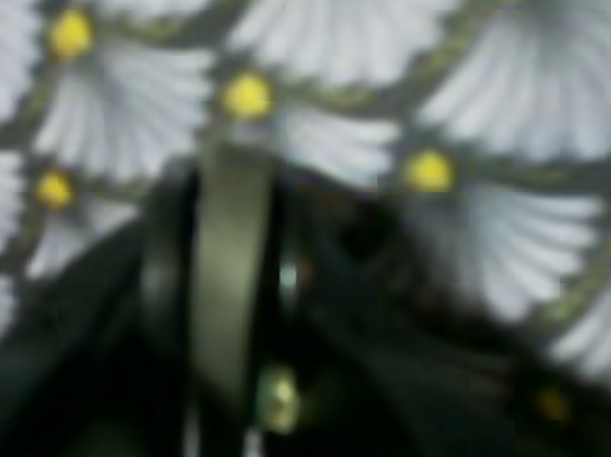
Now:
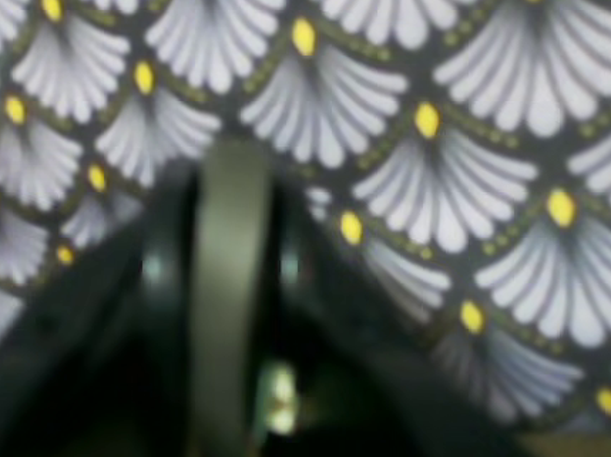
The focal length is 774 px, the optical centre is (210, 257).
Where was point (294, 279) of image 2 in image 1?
on the gripper
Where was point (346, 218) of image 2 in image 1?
hidden
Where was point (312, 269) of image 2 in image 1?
on the gripper
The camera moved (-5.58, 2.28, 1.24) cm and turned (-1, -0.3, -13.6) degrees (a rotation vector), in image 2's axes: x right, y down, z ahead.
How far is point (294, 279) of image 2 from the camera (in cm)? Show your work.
In image 1: it moves with the camera, so can't triangulate
Estimated depth ≈ 9.7 cm
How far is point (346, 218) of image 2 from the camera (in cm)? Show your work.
In image 1: hidden, so can't triangulate
Estimated depth ≈ 15.2 cm
